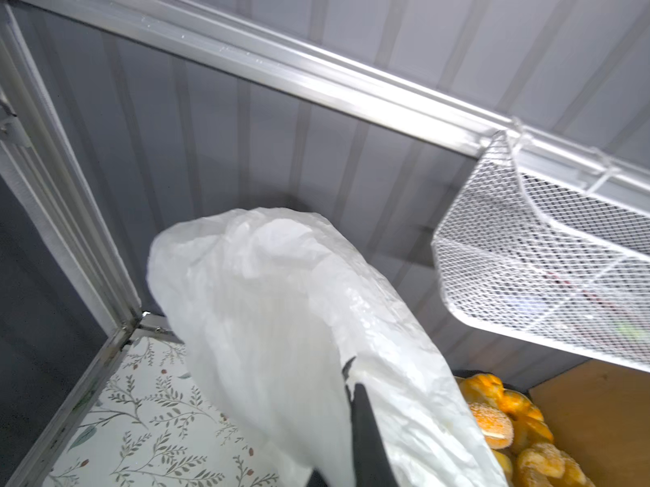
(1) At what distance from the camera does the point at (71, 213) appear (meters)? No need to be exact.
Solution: 0.37 m
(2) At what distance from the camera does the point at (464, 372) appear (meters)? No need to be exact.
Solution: 0.56 m
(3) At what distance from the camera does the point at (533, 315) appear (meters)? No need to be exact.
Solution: 0.20 m
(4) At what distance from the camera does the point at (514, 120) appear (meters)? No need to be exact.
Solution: 0.23 m
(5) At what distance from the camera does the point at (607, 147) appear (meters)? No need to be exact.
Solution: 0.23 m
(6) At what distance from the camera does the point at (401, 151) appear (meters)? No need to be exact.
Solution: 0.27 m
